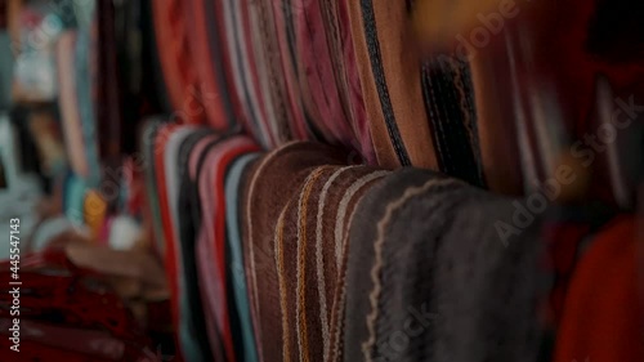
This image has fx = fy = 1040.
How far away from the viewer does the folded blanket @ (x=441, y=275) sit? 1.35 m
